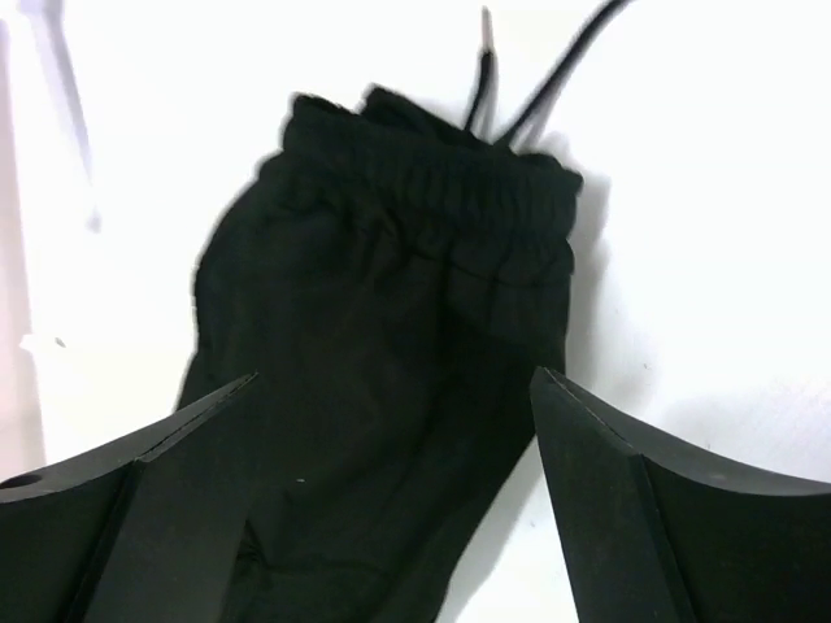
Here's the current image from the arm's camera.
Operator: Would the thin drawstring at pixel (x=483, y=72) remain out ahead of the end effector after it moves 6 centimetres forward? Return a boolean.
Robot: True
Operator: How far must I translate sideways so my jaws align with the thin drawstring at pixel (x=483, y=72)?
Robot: 3 centimetres to the right.
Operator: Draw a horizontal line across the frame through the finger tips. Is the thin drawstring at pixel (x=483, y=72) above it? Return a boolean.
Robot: True.
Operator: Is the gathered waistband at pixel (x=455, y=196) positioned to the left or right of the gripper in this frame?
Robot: Right.
